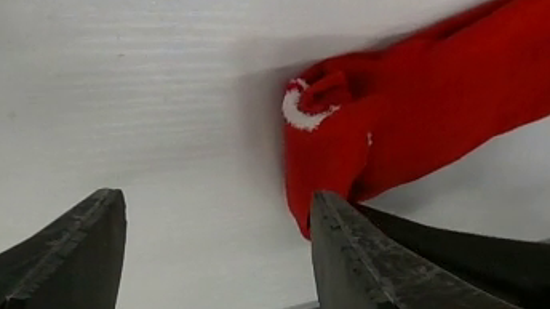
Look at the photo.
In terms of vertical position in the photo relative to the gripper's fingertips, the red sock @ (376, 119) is further up.
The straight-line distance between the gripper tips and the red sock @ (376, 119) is 12cm.
